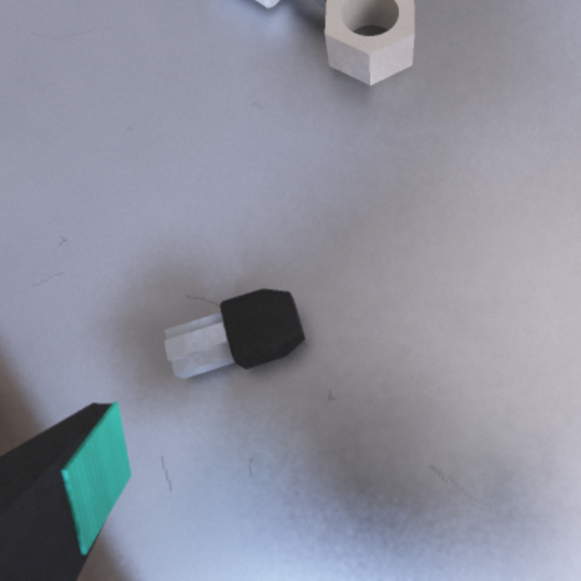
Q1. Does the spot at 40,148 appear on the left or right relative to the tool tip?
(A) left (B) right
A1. A

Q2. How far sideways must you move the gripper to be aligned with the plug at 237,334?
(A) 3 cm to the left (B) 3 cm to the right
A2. A

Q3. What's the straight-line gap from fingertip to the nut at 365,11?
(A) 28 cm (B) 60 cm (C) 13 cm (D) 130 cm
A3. C

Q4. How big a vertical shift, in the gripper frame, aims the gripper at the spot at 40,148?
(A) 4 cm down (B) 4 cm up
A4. B

